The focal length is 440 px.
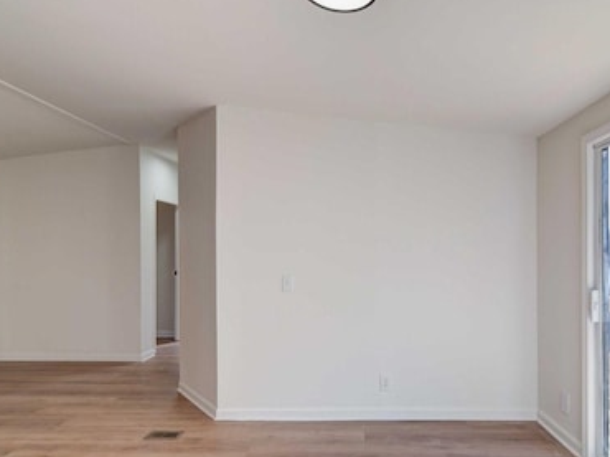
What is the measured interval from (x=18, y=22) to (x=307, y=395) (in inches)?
114

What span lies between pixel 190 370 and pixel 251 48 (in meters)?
2.74

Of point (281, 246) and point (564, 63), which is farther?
point (281, 246)

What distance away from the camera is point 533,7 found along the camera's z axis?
175 centimetres

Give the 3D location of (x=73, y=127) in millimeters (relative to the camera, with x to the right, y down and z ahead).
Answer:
(-2237, -968, 4623)

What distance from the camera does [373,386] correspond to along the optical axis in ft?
10.7

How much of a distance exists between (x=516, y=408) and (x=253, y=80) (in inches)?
120

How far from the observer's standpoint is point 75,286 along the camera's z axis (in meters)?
5.44

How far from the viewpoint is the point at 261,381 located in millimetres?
3330

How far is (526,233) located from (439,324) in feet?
3.16

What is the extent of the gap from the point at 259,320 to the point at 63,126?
112 inches

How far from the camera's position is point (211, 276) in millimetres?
3460

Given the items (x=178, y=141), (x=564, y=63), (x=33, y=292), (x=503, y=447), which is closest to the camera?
(x=564, y=63)

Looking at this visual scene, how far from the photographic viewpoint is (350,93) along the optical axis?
9.43 ft

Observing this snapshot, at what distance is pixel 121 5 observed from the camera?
7.33 feet

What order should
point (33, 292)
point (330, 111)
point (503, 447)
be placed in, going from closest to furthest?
point (503, 447) → point (330, 111) → point (33, 292)

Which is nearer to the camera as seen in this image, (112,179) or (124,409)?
(124,409)

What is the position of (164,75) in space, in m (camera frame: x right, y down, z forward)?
(-0.89, -0.98, 3.00)

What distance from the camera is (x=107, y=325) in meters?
5.36

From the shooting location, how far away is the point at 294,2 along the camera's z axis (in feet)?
6.49

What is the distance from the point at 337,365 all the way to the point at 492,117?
213 cm

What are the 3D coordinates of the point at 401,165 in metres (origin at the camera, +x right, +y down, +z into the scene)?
(0.76, -0.47, 3.33)

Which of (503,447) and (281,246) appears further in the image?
(281,246)
